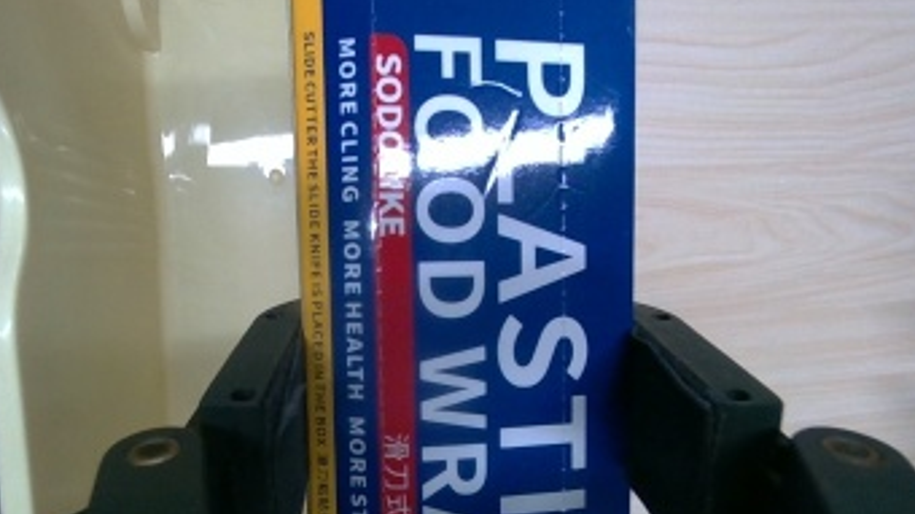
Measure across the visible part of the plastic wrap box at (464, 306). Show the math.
True span ≈ 5.0 cm
Edges: (305, 306), (631, 306)
Span in pixels = 631 − 305 = 326 px
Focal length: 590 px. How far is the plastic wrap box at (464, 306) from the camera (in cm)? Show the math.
Depth = focal length × true span ÷ span in pixels = 590 × 5.0 ÷ 326 = 9.0 cm
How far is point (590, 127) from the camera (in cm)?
8.8
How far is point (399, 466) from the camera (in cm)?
8.7
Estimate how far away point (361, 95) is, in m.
0.083
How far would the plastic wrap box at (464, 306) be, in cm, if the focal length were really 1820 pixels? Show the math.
Depth = focal length × true span ÷ span in pixels = 1820 × 5.0 ÷ 326 = 27.9 cm
